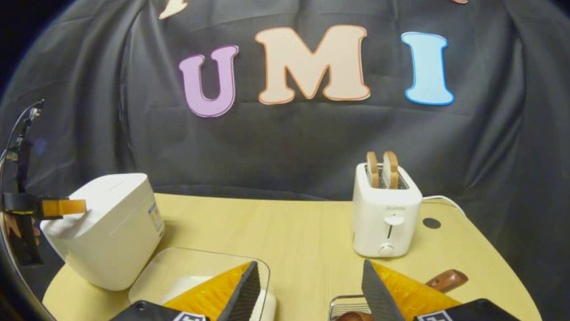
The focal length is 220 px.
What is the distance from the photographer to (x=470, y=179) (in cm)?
57.8

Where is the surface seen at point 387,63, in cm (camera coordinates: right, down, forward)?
(32.4, -37.4, 60.3)

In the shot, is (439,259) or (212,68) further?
(212,68)

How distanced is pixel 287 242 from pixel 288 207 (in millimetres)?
175

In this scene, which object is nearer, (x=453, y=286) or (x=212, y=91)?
(x=453, y=286)

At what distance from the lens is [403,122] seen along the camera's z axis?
643 millimetres

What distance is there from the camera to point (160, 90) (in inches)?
29.74

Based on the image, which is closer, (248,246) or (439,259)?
(439,259)

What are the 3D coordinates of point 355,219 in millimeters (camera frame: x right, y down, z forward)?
(155, 148, 447)

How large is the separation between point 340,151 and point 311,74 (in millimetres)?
316

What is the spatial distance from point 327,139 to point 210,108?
0.46 m

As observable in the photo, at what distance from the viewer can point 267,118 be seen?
0.76 metres

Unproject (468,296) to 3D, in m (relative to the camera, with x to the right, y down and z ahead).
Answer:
(0.335, 0.283, 0.215)

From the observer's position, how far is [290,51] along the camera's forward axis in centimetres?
65.7

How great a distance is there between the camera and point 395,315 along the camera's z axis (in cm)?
6.2

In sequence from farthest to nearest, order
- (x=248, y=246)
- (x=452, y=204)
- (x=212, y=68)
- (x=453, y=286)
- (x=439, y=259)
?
(x=212, y=68) → (x=452, y=204) → (x=248, y=246) → (x=439, y=259) → (x=453, y=286)

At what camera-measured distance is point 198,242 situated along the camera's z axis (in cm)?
49.1

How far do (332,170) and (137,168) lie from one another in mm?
833

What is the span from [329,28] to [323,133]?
430 mm

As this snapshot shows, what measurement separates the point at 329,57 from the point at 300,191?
0.56 meters

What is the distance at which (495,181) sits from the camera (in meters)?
0.53

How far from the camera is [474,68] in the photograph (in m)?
0.48

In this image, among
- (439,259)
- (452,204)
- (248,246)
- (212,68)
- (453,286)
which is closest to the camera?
(453,286)
